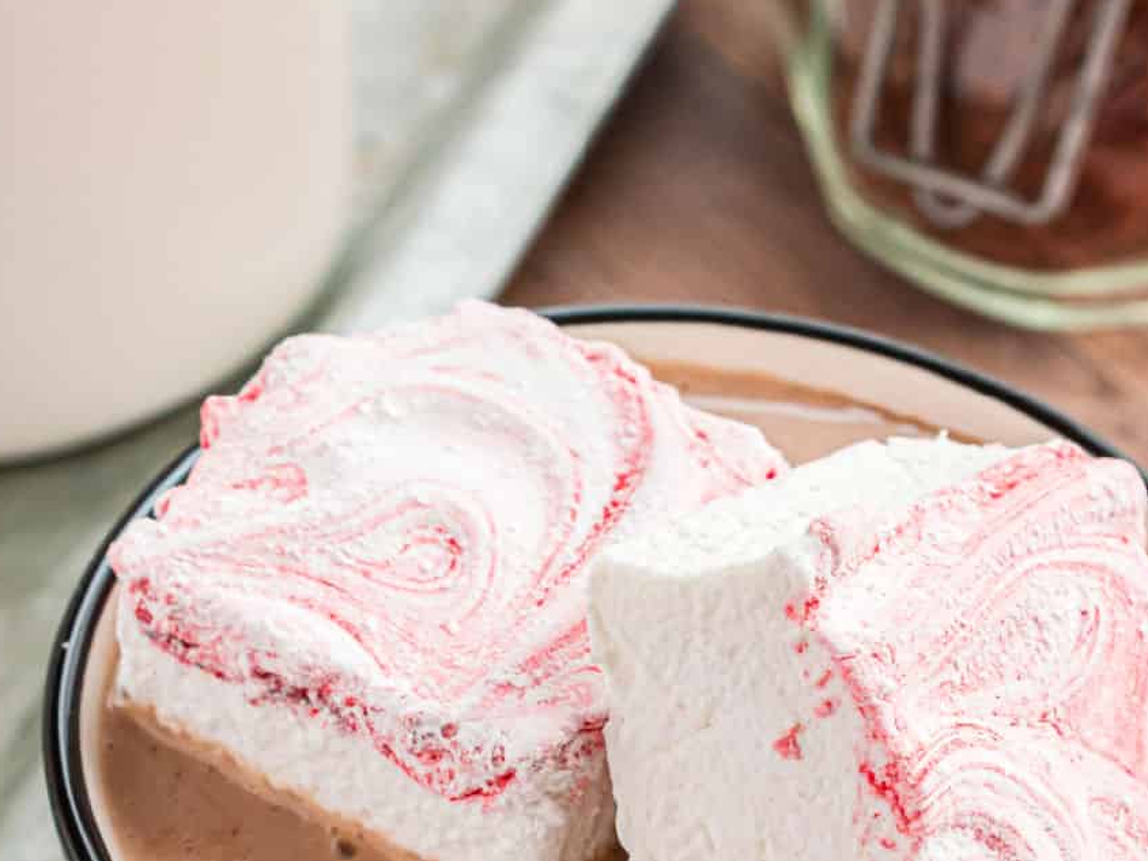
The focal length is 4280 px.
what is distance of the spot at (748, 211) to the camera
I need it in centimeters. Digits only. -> 51.7
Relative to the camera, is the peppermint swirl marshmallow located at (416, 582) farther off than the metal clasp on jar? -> nope
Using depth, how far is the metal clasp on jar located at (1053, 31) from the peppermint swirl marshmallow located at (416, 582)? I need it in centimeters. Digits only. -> 16.6
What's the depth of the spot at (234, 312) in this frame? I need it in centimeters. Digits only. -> 46.9
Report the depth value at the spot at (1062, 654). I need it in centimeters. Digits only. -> 31.5
